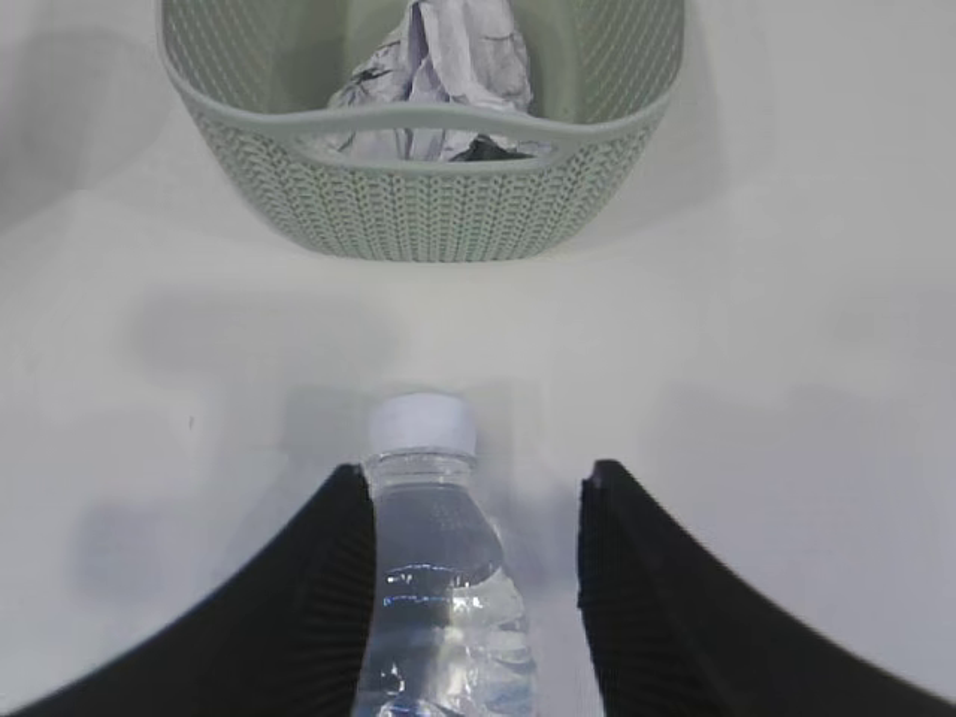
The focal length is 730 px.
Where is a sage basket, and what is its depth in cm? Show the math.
Pixel: (426, 209)
Opposite edges: (200, 131), (653, 131)
Size in the image = 653 - 200 = 453 px
Physical size ~ 12.6 cm
Depth = focal length * physical size / size in the image = 730 * 12.6 / 453 = 20.3 cm
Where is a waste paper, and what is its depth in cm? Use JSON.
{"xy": [450, 61], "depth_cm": 24.9}
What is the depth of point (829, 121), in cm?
31.8
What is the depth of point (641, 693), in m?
0.084
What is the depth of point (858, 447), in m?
0.255
